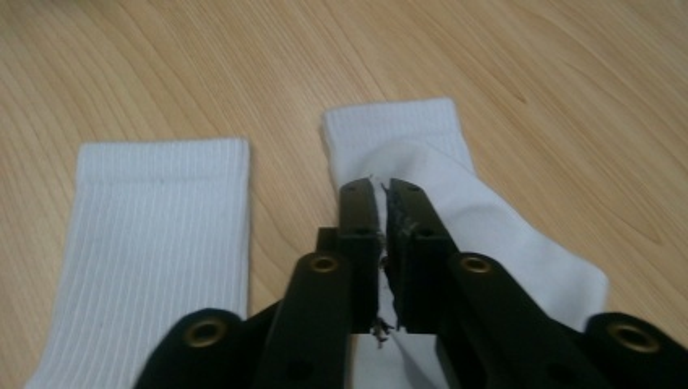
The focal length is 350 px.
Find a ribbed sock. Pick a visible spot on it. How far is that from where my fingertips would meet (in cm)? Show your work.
Where the fingertips would meet: pixel (371, 221), depth ≈ 11.2 cm
Ribbed sock: pixel (153, 243), depth ≈ 14.4 cm
Forward = object depth − fingertip depth = 14.4 − 11.2 = 3.2 cm
Right of the fingertips ≈ -8.7 cm
Down from the fingertips ≈ 1.2 cm
Total distance = √(forward² + right² + down²) = √(3.2² + (-8.7)² + 1.2²) = 9.3 cm
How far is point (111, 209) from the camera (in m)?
0.147
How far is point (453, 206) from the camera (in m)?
0.157
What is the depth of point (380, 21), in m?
0.209
